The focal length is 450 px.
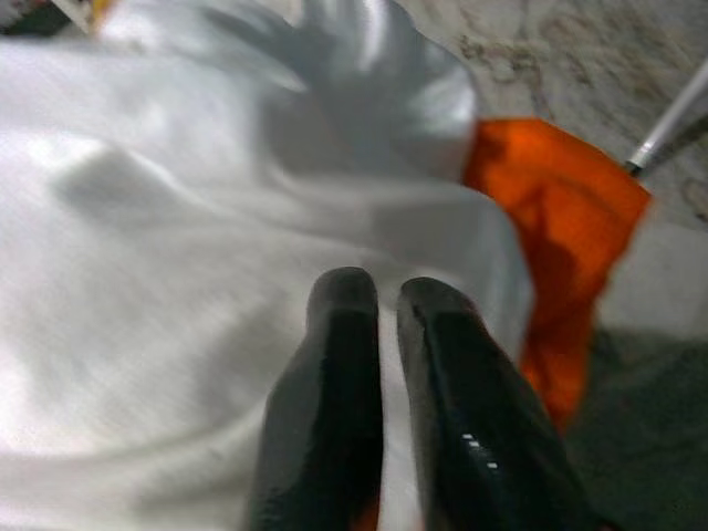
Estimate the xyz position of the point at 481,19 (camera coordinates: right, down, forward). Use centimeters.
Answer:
(29.7, -56.4, 103.0)

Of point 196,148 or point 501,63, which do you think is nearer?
point 196,148

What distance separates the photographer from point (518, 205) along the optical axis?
0.595 ft

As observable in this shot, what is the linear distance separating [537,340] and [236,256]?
0.375ft

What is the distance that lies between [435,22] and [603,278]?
109.2 cm

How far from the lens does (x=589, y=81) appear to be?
2.906ft

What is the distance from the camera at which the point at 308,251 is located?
128 mm

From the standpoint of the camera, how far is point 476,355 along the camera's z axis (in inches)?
2.52

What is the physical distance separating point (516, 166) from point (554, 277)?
2.01 inches

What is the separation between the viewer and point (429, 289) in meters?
0.089

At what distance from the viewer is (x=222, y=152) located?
126mm

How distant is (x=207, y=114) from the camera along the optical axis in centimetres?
12.9

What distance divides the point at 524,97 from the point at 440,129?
0.850 meters

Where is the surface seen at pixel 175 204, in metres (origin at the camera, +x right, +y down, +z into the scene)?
(-0.048, -0.016, 0.121)

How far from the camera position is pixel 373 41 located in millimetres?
213

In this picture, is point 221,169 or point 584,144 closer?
point 221,169

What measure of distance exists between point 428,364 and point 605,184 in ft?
0.486

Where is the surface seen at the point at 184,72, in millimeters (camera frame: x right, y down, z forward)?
(-51, -57, 135)

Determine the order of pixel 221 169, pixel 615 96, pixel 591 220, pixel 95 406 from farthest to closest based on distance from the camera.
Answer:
pixel 615 96 > pixel 591 220 > pixel 221 169 > pixel 95 406

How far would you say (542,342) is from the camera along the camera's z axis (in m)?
0.166

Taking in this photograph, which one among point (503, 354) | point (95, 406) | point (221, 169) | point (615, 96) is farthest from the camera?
point (615, 96)

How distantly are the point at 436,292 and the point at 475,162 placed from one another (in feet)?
0.421

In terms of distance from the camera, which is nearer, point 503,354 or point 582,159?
point 503,354
